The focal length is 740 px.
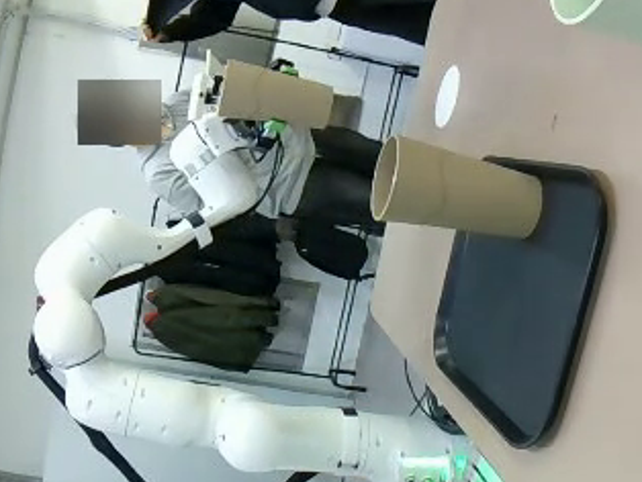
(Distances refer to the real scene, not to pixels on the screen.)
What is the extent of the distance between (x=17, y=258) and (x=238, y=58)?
1853 mm

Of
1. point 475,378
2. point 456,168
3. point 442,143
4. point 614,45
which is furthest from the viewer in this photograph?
point 442,143

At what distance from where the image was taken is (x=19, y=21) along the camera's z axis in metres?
4.165

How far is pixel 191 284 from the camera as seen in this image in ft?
14.570

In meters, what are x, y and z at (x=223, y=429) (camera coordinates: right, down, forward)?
(-0.150, 0.284, 1.095)

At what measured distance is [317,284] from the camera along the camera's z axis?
4.820 metres

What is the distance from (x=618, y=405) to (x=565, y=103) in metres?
0.325

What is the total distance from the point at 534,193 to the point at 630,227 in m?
0.166

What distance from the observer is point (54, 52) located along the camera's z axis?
14.043 ft

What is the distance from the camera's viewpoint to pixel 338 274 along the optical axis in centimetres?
449.8

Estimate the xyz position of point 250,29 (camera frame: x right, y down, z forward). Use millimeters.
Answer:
(-437, -1306, 4441)

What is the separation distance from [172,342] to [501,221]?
3963mm

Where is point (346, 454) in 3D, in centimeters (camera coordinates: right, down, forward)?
(3.9, 33.3, 112.7)

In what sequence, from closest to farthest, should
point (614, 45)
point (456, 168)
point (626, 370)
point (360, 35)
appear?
point (626, 370), point (614, 45), point (456, 168), point (360, 35)

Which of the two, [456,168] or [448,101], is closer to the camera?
[456,168]

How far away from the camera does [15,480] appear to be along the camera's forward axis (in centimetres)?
463.9

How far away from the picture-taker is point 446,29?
3.859ft

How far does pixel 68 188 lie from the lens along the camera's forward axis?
4.427m

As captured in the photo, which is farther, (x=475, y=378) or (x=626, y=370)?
(x=475, y=378)

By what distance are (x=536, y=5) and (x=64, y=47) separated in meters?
4.017

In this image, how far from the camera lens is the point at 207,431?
3.730ft

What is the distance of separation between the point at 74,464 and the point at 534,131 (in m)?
4.397

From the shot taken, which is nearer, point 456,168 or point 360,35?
point 456,168
